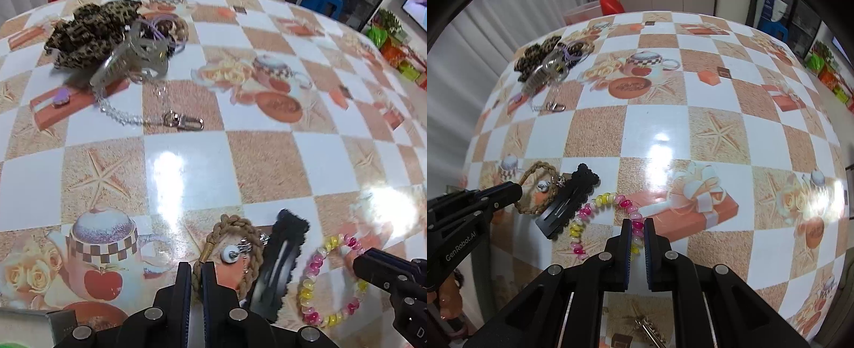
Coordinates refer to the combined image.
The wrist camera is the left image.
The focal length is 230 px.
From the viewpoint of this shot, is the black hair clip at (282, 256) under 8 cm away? no
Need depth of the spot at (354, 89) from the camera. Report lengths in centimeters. about 28.3 cm
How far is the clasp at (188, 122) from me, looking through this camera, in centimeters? about 18.8 cm
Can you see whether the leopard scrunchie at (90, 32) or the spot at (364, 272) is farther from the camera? the leopard scrunchie at (90, 32)
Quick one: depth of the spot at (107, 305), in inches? about 4.7 in
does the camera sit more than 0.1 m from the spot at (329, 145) yes
